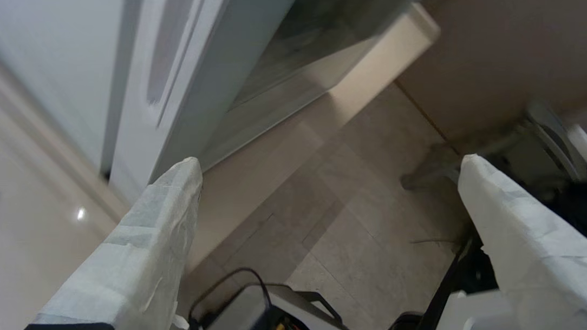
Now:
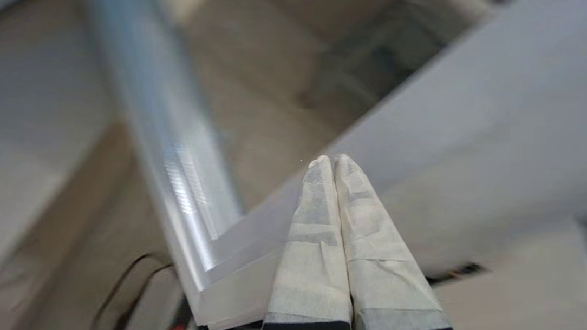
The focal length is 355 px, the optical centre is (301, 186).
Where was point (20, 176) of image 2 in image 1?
[250, 176]
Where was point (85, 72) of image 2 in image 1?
[295, 124]
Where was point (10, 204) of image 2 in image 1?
[242, 190]
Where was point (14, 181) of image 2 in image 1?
[247, 178]
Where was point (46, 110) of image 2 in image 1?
[271, 142]
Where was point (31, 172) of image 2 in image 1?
[256, 176]
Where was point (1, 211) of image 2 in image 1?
[238, 193]
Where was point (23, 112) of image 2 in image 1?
[260, 140]
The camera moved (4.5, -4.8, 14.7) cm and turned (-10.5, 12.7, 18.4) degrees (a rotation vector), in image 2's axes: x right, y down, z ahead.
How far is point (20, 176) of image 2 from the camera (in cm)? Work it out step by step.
In image 1: (250, 176)
Lens distortion: small
Without the rotation = (250, 176) rotated by (10.5, -12.7, -18.4) degrees = (154, 140)
Disparity in x = 154 - 20 = 134 px
Pixels from centre = 154 - 301 = -147 px
Depth = (focal length * move right - pixels from centre * move ahead) / disparity = (355 * 4.5 - (-147) * 14.7) / 134 = (1597.5 - (-2160.9)) / 134 = 3758.4 / 134 = 28.0 cm
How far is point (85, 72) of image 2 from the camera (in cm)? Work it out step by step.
In image 1: (295, 124)
Lens distortion: small
Without the rotation = (295, 124) rotated by (10.5, -12.7, -18.4) degrees = (181, 70)
Disparity in x = 181 - 85 = 96 px
Pixels from centre = 181 - 301 = -120 px
Depth = (focal length * move right - pixels from centre * move ahead) / disparity = (355 * 4.5 - (-120) * 14.7) / 96 = (1597.5 - (-1764)) / 96 = 3361.5 / 96 = 35.0 cm
